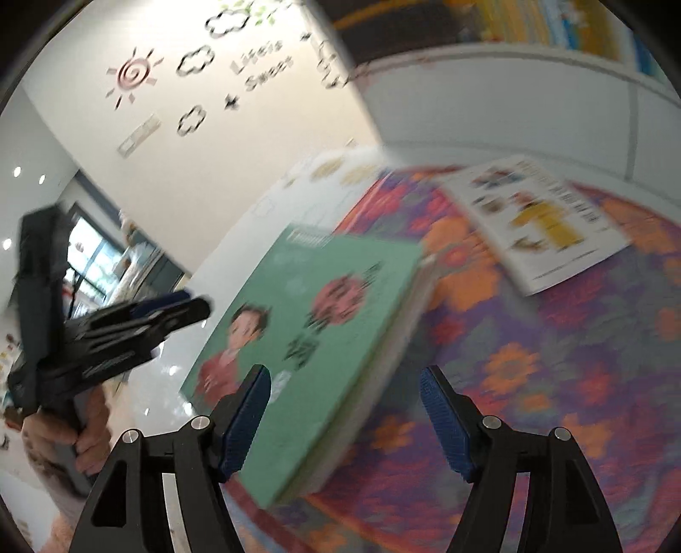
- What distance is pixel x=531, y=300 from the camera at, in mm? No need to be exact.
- 180 mm
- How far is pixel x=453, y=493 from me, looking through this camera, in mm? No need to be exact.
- 132 mm
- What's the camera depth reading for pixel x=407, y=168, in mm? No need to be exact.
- 378 mm
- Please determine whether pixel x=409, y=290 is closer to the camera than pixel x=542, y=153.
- yes
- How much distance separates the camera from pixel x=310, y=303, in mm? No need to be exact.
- 206 mm
